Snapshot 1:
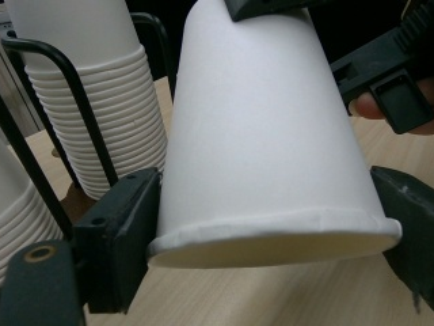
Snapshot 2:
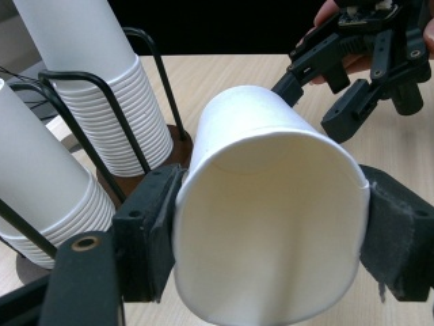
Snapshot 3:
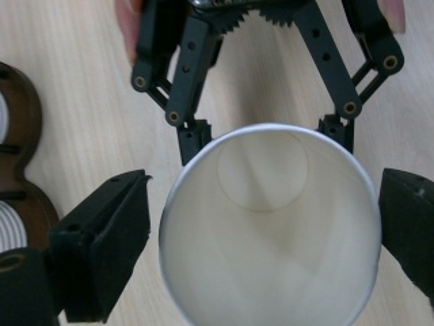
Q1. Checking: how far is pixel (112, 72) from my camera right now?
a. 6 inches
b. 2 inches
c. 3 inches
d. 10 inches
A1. d

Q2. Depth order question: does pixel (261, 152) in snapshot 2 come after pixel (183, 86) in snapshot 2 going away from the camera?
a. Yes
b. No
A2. b

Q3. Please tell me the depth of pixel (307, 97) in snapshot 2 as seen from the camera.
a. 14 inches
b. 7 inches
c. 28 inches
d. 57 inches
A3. a

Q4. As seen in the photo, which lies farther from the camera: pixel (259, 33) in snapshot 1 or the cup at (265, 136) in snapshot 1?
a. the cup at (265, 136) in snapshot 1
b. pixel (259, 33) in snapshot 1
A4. b

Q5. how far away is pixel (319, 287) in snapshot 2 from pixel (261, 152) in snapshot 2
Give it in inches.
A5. 3 inches

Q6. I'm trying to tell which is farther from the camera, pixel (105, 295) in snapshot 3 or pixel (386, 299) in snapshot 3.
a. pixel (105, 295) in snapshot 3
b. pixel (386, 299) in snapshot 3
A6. b

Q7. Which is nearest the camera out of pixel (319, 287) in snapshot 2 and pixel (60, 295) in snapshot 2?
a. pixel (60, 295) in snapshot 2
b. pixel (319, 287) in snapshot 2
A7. a

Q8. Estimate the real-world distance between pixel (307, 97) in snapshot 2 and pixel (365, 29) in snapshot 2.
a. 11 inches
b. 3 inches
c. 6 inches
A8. c

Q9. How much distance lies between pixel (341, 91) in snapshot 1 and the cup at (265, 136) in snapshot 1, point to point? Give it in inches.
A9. 4 inches

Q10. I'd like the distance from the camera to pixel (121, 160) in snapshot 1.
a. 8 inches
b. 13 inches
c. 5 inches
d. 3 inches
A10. a

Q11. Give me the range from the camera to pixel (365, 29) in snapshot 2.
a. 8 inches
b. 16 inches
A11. a

